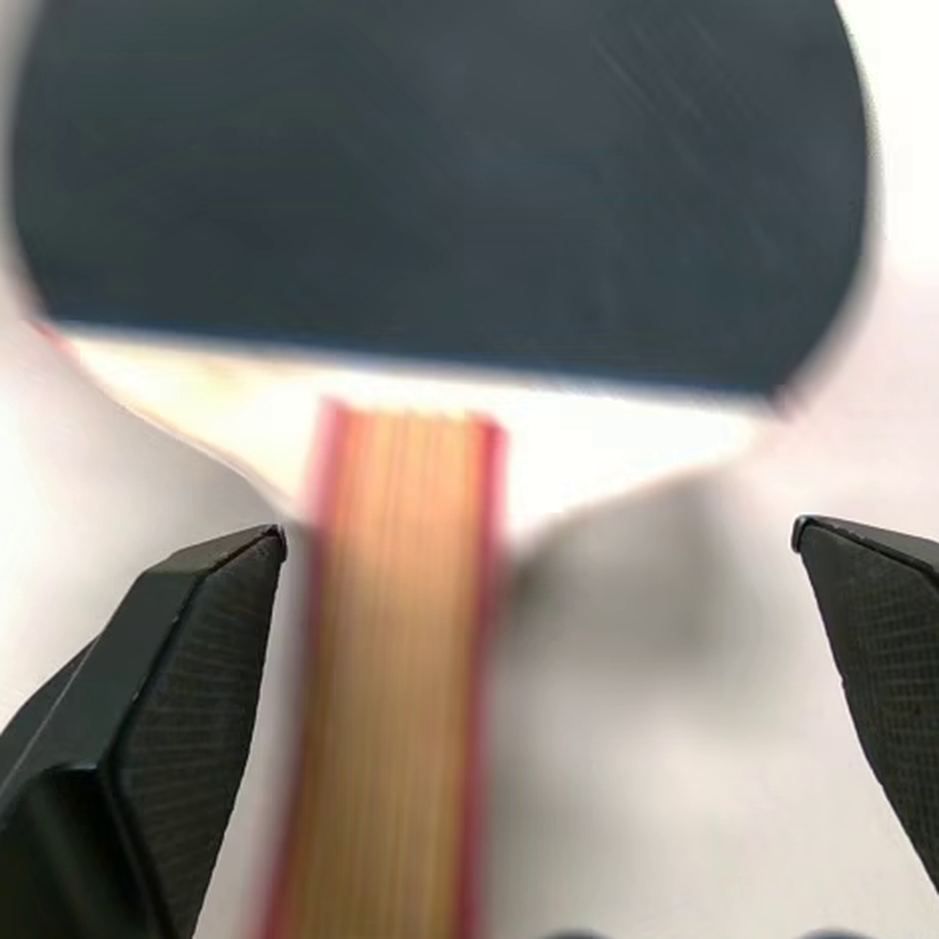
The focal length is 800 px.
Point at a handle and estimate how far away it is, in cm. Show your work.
Pixel: (395, 663)
Edges: (306, 678), (480, 690)
Size in pixels = √((480 − 306)² + (690 − 678)²) = 174 px
Physical size ≈ 2.1 cm
Depth = focal length × physical size / size in pixels = 800 × 2.1 / 174 = 9.7 cm
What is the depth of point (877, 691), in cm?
8.5
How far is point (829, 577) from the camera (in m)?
0.097
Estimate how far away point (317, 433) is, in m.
0.114
